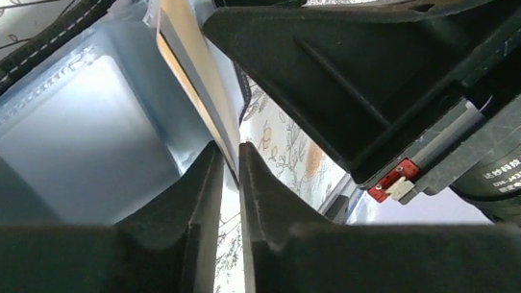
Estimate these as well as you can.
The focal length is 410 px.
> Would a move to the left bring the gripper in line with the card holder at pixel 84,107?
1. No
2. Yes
2.
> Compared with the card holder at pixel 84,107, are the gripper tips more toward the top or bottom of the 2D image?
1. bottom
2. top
1.
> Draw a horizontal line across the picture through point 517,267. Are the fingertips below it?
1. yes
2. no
2.
